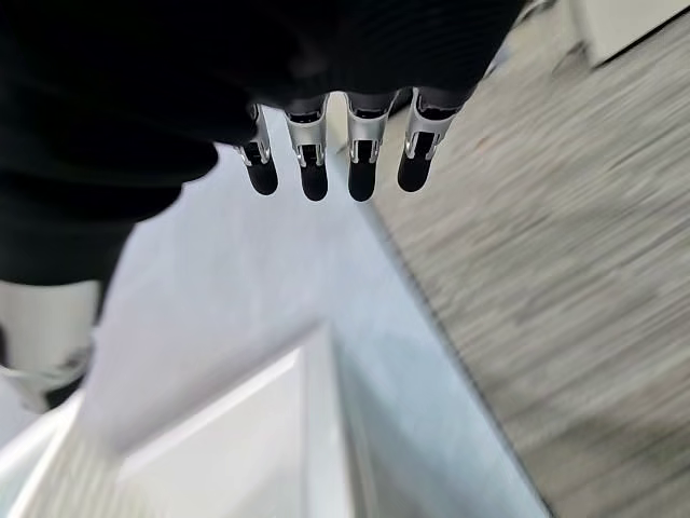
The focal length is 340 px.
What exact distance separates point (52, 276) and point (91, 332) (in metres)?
0.048

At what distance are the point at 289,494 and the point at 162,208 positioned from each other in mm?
287

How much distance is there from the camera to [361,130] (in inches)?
4.87

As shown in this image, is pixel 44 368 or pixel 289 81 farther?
pixel 44 368

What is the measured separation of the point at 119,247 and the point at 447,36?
0.121 meters

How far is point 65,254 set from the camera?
0.112m

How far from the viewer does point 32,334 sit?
135 mm

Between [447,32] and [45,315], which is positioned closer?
[447,32]

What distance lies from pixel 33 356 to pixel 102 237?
7.9 cm

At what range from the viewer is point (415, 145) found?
0.488ft

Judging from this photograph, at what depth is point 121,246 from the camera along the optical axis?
0.125 meters

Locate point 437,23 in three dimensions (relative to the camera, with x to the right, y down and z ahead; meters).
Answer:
(0.017, -0.040, 0.054)

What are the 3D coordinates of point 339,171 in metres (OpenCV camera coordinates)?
(0.012, -0.135, 0.441)

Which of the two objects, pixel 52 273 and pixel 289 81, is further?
pixel 52 273

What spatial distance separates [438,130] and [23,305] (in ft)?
0.560

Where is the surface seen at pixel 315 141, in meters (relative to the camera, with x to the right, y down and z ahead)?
(-0.005, -0.050, 0.128)

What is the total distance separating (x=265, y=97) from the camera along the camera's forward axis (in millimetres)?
63

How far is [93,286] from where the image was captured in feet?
0.435

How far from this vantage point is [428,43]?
2.23 inches

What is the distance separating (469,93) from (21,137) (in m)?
0.097

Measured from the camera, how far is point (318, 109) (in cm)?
9.5
